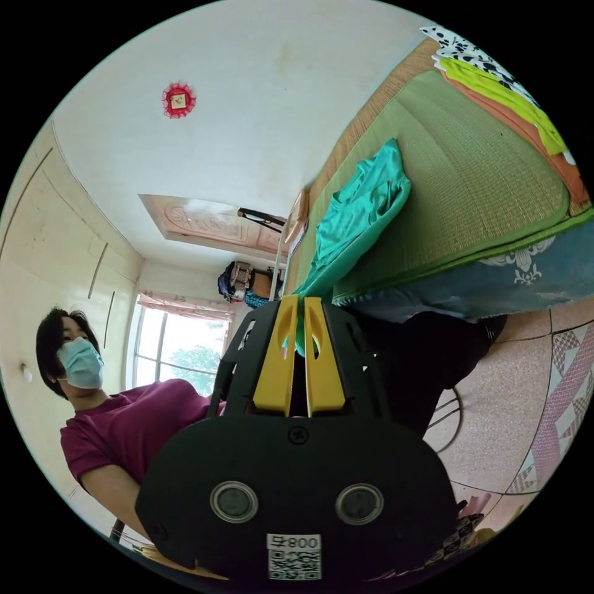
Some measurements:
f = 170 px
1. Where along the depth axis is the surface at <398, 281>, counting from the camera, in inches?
Estimated at 15.8 inches.
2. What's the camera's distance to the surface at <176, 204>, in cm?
I'd estimate 181.1 centimetres.
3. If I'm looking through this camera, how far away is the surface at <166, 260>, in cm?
338.8 centimetres from the camera.
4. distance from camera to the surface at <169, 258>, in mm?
Depth: 3289 millimetres.
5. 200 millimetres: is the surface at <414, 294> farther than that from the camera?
Yes.
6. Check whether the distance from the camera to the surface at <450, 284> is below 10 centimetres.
No.
